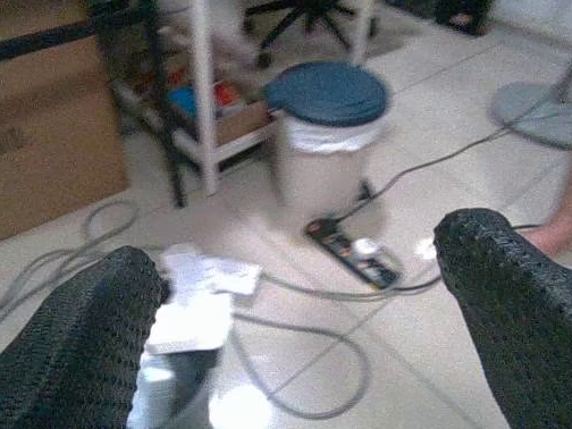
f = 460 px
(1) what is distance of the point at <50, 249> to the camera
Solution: 102.8 cm
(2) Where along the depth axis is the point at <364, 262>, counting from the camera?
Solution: 103.3 cm
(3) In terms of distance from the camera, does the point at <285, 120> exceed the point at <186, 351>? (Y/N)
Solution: Y
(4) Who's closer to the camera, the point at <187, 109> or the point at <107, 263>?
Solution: the point at <107, 263>
